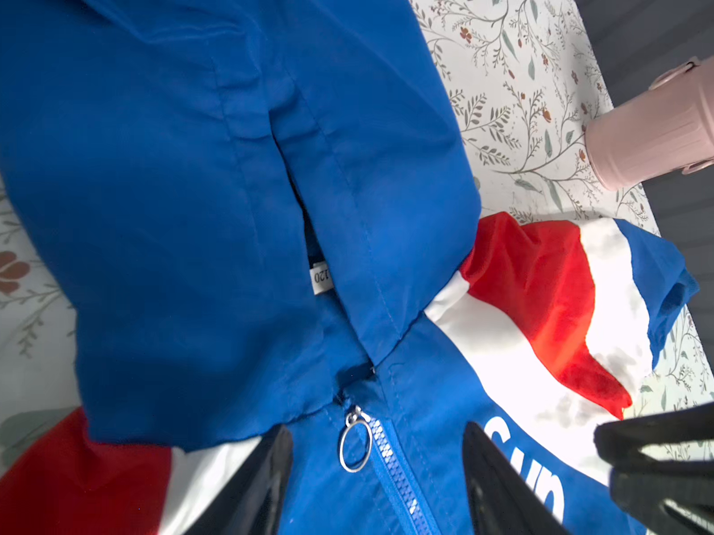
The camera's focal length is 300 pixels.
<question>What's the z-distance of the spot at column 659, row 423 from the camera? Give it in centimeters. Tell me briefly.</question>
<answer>The spot at column 659, row 423 is at a depth of 11.0 centimeters.</answer>
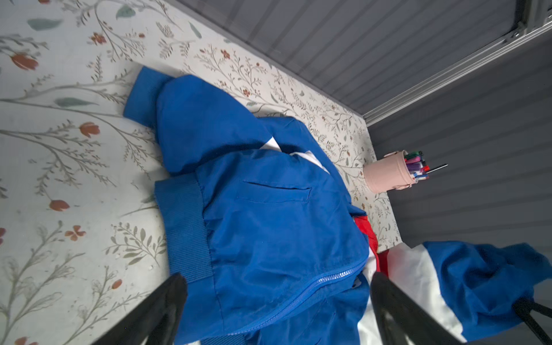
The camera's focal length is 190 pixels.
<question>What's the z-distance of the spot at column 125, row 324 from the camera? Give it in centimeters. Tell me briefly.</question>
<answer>The spot at column 125, row 324 is at a depth of 6.4 centimeters.</answer>
